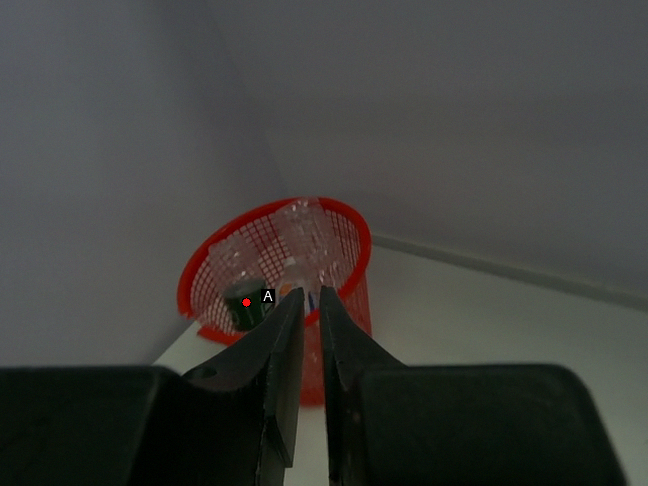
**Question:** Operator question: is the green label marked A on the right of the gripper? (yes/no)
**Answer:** no

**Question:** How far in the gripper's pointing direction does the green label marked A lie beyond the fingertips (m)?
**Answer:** 0.201 meters

